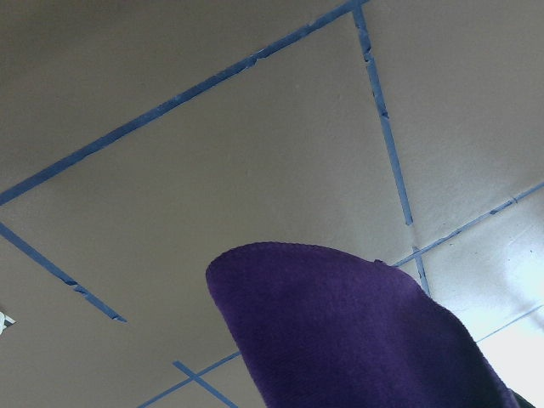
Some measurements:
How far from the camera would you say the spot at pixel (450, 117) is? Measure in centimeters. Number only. 48.3
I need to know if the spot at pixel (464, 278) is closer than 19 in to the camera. no
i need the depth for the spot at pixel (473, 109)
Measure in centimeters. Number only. 48.6
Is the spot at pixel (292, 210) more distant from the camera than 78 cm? no
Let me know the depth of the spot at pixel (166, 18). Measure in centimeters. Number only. 32.4
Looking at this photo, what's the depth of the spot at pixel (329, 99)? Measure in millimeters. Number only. 415
